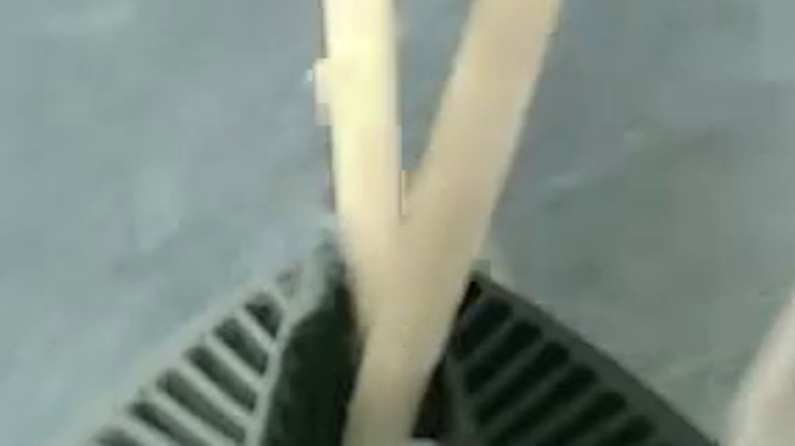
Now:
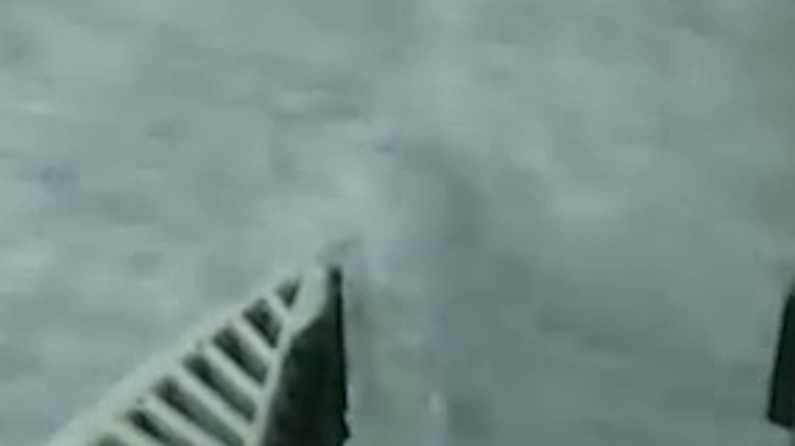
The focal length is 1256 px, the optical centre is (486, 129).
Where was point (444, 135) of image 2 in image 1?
out of view
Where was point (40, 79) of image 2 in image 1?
out of view
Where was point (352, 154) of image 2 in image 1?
out of view
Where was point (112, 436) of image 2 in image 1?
on the gripper
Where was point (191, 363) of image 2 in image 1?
on the gripper
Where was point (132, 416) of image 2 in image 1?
on the gripper
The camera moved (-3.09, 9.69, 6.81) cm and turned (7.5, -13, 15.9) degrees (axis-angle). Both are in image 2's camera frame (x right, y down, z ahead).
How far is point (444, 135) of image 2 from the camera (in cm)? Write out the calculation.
Same point in image 1: out of view, so can't triangulate
Depth by eye ≈ 17.3 cm
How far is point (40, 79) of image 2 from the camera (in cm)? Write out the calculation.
Same point in image 1: out of view, so can't triangulate
Depth by eye ≈ 17.1 cm
